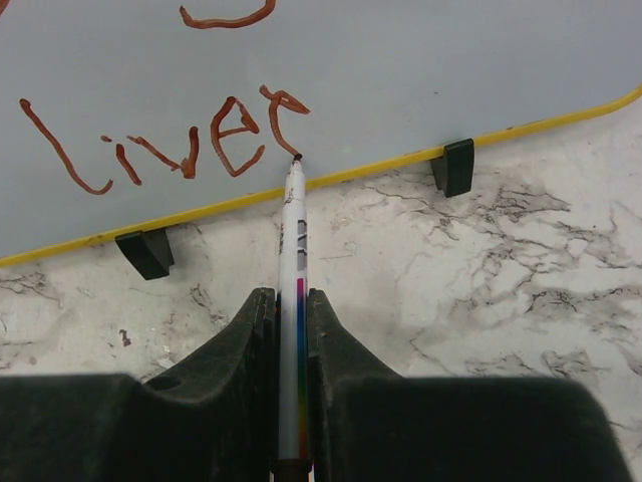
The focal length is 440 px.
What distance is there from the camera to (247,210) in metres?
0.23

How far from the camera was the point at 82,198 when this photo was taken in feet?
0.61

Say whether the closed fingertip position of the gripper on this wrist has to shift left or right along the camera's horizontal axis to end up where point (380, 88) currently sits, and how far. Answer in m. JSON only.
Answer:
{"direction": "right", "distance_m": 0.033}

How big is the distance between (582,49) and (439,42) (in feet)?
0.21

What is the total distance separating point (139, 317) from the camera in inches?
9.13

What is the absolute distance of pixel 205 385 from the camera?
0.07 m

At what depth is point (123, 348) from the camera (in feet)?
0.76

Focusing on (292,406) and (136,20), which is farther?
(136,20)

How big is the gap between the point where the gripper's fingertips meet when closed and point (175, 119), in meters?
0.08

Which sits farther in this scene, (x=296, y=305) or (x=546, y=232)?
(x=546, y=232)

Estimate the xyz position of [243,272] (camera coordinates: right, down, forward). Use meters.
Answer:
(-0.042, 0.017, 0.233)

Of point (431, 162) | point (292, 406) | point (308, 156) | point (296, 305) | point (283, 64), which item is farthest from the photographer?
point (431, 162)

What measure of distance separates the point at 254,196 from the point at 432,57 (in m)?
0.10

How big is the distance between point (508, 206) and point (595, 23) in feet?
0.30

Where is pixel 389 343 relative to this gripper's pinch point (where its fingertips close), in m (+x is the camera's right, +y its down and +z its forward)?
(0.046, 0.035, 0.084)

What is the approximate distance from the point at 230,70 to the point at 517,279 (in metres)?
0.18

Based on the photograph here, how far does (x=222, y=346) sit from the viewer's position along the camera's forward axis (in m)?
0.09

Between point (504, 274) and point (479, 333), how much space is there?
0.112ft

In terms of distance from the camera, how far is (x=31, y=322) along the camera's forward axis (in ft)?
0.76

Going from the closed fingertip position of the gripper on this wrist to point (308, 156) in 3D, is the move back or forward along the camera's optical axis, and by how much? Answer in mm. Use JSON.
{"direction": "forward", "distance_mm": 45}

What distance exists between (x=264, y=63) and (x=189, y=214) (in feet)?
0.27

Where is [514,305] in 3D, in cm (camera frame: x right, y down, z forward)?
(10.3, 3.5, 23.3)

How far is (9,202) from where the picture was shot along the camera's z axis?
18.0 centimetres

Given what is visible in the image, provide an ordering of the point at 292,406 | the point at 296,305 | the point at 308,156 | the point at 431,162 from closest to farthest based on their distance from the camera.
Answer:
the point at 292,406, the point at 296,305, the point at 308,156, the point at 431,162

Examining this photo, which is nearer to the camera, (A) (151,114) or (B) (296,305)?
(B) (296,305)

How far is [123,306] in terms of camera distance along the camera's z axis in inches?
9.13

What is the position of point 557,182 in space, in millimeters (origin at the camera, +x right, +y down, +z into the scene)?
(126, -31, 235)
